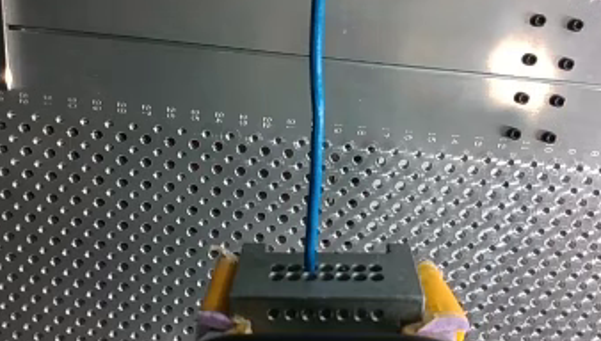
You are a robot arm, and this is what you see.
Operator: please estimate depth for the point at (x=591, y=43)
Robot: 0.426m
Operator: How far off is the point at (x=276, y=238) from whoever took this picture?
Robot: 0.478m
Operator: How far is the point at (x=175, y=244) from where the picture was taken?
Robot: 0.482m
Operator: Determine whether the point at (x=40, y=112) is positioned at a distance of less than 0.9m from the camera. Reply YES or NO.
Robot: YES
Operator: From the viewpoint of this shot, is the point at (x=482, y=178) under 0.2m away? Reply YES or NO.
Robot: NO
Operator: How far are the point at (x=482, y=178) and the point at (x=486, y=20) from each other?
Robot: 0.130m
Operator: If I'm looking through this camera, how far away is the point at (x=486, y=20)?
Robot: 0.424m
Operator: Distance of the point at (x=445, y=180) from the lens?
Robot: 0.459m
